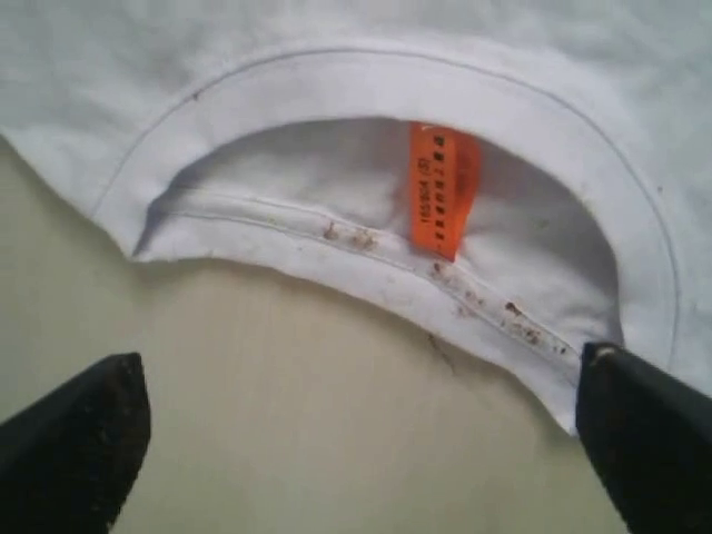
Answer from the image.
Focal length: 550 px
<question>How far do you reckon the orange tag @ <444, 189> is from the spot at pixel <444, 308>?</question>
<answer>5.2 cm.</answer>
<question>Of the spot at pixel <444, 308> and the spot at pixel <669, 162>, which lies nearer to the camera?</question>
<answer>The spot at pixel <669, 162>.</answer>
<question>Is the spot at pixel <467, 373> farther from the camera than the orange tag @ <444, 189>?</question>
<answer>Yes.</answer>
